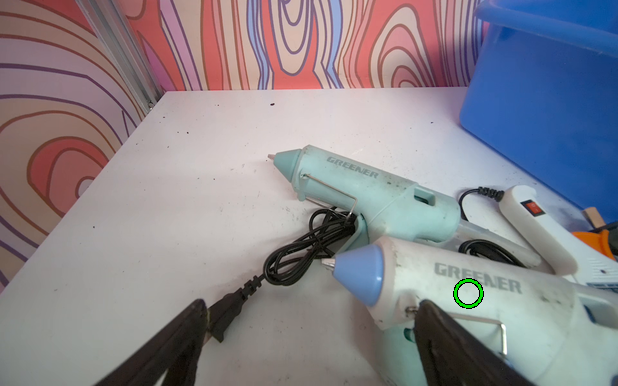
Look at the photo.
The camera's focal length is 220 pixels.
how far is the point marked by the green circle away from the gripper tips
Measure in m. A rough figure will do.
0.08 m.

